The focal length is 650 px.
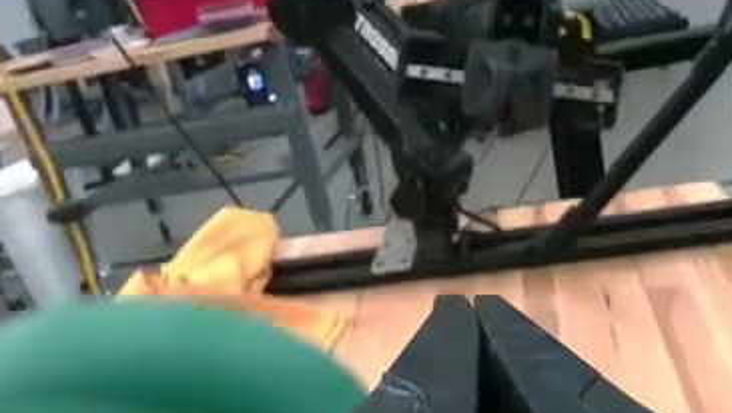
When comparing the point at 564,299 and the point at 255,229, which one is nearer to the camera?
the point at 564,299

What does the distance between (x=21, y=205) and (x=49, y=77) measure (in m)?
0.58

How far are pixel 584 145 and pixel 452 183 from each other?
0.61m

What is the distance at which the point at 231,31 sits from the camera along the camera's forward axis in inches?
96.83

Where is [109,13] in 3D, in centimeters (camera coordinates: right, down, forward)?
(-147.7, -112.2, 390.4)

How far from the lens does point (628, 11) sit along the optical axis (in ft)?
3.95

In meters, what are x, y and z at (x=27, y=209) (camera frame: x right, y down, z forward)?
(-1.385, 0.014, 2.787)

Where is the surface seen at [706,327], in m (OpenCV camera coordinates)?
(0.313, 0.112, 0.568)

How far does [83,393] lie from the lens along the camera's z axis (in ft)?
0.84

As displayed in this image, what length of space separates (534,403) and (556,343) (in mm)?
12

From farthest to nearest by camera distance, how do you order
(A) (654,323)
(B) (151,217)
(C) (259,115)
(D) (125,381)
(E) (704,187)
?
(B) (151,217), (C) (259,115), (E) (704,187), (A) (654,323), (D) (125,381)

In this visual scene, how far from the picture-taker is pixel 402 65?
56.9 centimetres

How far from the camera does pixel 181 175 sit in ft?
9.65

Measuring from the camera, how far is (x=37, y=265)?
2876 mm

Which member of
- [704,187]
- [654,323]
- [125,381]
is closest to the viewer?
[125,381]

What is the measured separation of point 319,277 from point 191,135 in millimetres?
1878

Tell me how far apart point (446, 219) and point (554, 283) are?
0.480 ft

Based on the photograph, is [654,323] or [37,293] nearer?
[654,323]

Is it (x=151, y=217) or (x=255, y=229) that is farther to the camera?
(x=151, y=217)

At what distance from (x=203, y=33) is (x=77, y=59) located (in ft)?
1.82

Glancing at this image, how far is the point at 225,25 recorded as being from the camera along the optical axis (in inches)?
97.39

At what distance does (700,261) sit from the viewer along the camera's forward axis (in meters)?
0.68

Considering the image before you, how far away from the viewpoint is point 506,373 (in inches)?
3.25
